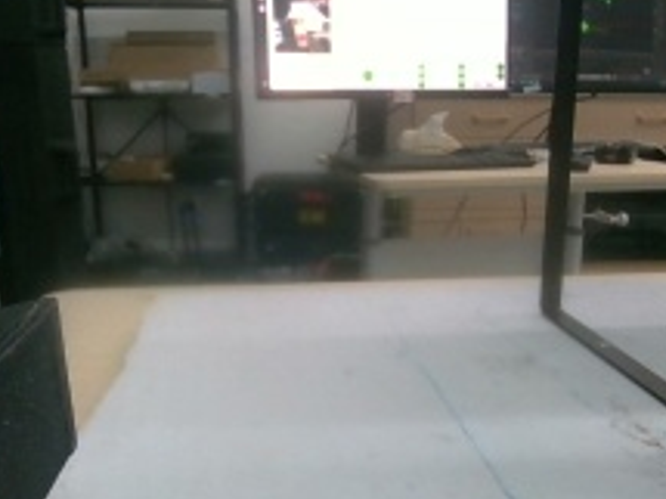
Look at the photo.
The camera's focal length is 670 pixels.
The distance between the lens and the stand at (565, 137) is 0.344 meters.
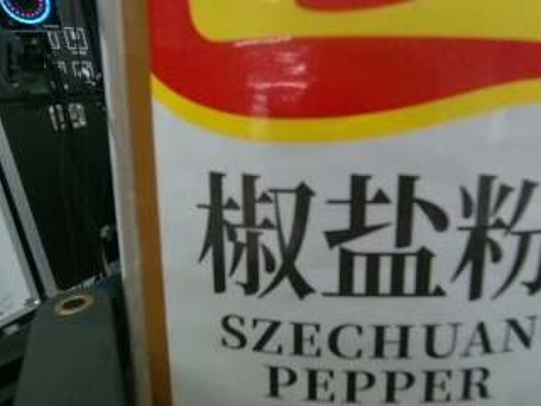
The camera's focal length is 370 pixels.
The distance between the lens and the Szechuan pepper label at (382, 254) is 0.051 meters.
